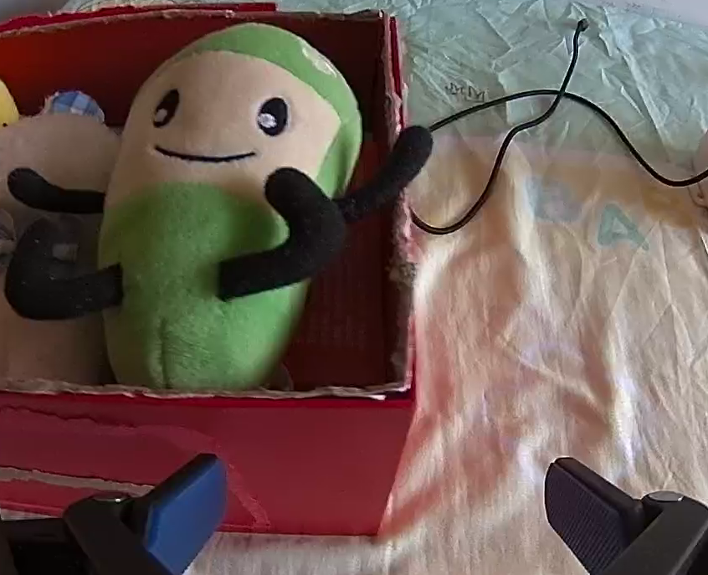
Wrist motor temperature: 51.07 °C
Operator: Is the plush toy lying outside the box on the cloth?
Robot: No, it's in the box.
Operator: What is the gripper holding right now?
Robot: Nothing, it's empty.
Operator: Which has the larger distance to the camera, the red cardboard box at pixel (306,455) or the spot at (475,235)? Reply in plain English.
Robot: The farther one is the spot at (475,235).
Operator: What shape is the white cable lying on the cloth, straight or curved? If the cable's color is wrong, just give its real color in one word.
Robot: Black
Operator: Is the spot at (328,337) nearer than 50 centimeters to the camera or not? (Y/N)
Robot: Y
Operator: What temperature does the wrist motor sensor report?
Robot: 51.07 °C
